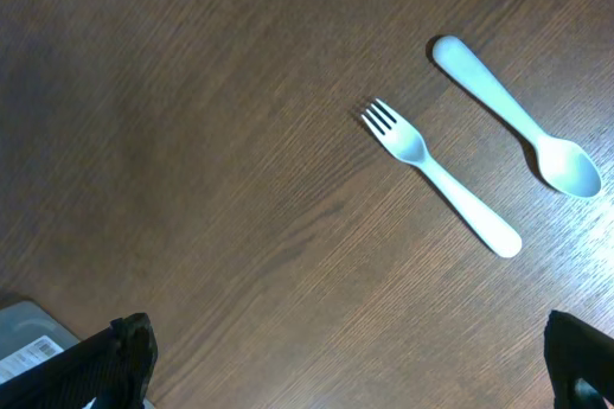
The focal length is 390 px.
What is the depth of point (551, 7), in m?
0.274
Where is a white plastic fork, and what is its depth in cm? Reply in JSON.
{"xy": [400, 138], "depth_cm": 29.2}
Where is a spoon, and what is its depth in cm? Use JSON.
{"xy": [569, 171], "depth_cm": 28.4}
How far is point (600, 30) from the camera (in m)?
0.274
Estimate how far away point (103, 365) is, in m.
0.076
